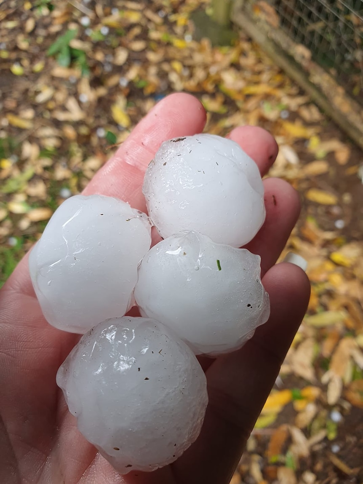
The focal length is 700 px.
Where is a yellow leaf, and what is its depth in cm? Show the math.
Pixel: (326, 318)
Edges: (305, 322), (347, 315)
Size in the image = √((347 - 305)² + (322 - 315)²) = 43 px
Real size ≈ 5.5 cm
Depth = focal length · real size / size in the image = 700 · 5.5 / 43 = 89.5 cm
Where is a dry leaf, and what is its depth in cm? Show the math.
Pixel: (304, 360)
Edges: (303, 377), (307, 338)
Size in the image = √((307 - 303)² + (377 - 338)²) = 39 px
Real size ≈ 5.0 cm
Depth = focal length · real size / size in the image = 700 · 5.0 / 39 = 89.7 cm
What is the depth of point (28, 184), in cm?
98.8
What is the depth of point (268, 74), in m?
1.102
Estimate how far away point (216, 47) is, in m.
1.128
